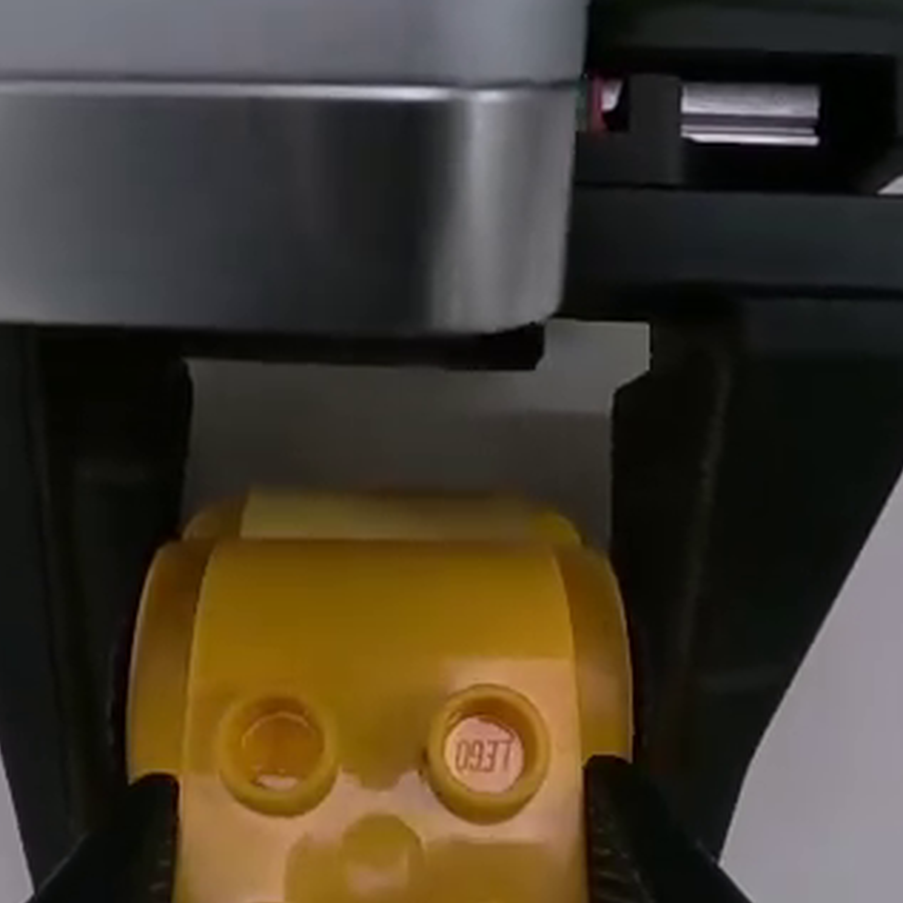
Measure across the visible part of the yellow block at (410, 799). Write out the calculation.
Physical size ≈ 3.1 cm
Endpoints: (180, 799), (579, 799)
Apparent size = 579 − 180 = 399 px
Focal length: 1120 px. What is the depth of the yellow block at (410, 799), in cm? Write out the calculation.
Depth = focal length × physical size ÷ apparent size = 1120 × 3.1 ÷ 399 = 8.7 cm
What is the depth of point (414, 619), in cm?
9.2
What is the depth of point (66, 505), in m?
0.11
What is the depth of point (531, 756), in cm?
8.6
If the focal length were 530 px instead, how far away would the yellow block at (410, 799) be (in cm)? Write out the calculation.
Depth = focal length × physical size ÷ apparent size = 530 × 3.1 ÷ 399 = 4.1 cm
